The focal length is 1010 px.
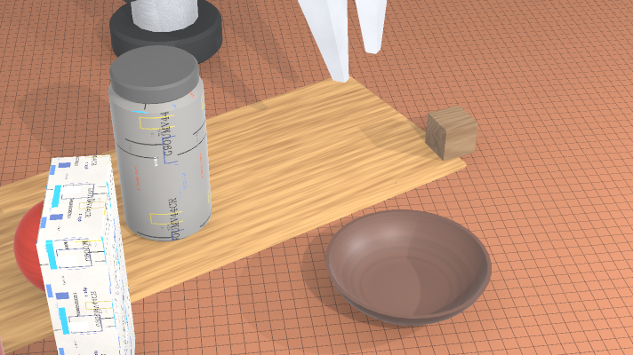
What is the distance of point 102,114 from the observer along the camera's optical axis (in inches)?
39.30

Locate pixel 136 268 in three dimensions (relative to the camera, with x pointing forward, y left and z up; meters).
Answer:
(0.812, 0.146, -0.074)

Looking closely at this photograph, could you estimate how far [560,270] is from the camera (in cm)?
81.6

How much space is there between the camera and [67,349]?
62.7 cm

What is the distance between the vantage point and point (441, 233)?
2.686 feet

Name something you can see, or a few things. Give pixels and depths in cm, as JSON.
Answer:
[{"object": "block", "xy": [451, 132], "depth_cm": 92.1}, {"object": "jar", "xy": [161, 142], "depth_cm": 77.3}, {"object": "box", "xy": [87, 280], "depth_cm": 59.6}]

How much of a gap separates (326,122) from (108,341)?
16.52 inches

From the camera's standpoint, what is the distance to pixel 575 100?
1026 millimetres

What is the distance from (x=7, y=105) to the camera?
1.010 metres

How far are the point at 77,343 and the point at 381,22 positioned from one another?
1.250 ft

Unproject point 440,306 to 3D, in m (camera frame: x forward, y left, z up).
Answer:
(0.774, -0.095, -0.099)

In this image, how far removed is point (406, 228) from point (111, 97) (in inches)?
10.24

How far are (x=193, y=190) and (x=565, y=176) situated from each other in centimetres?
34.4

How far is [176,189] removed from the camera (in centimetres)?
80.3

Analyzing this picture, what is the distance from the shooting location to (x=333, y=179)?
0.912 metres
